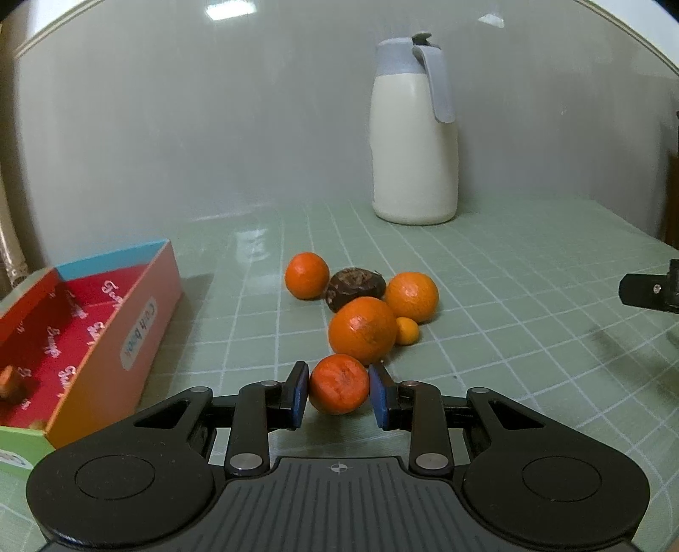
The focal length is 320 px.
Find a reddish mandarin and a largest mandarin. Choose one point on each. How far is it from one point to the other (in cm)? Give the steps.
Reddish mandarin: at (338, 384), depth ≈ 13.5 cm
Largest mandarin: at (363, 330), depth ≈ 17.6 cm
Difference in the image plane ≈ 2.3 cm
Depth difference = 17.6 - 13.5 = 4.1 cm
Straight-line distance = √(difference in the image plane² + depth difference²) = √(2.3² + 4.1²) = 4.7 cm
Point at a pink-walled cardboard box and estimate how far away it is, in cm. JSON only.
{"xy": [140, 327], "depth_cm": 19.4}
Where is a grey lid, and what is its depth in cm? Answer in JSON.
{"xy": [397, 58], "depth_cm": 32.2}
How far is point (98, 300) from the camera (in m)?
0.286
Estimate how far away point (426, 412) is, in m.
0.082
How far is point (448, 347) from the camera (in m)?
0.206
